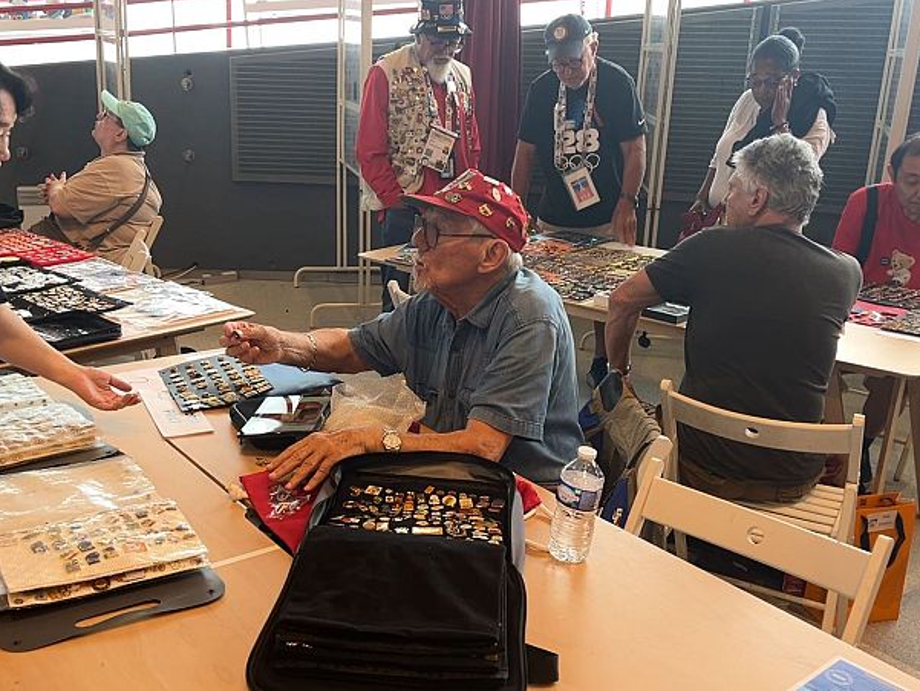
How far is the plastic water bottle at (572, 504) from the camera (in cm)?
151.8
